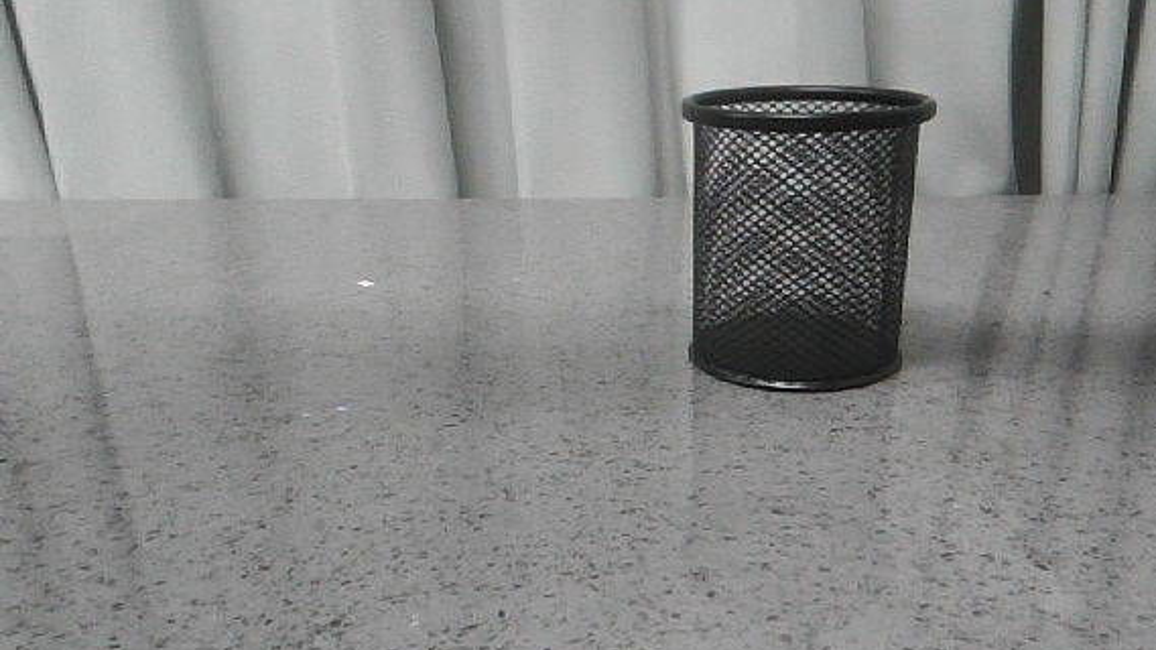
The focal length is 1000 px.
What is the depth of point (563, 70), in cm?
64.1
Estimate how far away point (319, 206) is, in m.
0.713
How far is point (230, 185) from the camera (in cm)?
70.6
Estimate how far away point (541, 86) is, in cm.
64.5
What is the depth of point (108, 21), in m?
0.630
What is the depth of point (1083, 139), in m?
0.676
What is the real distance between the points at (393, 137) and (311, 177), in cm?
8.7
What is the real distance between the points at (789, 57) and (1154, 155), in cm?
27.0
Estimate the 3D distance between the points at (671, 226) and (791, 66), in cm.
15.5
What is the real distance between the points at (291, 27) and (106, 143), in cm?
14.4
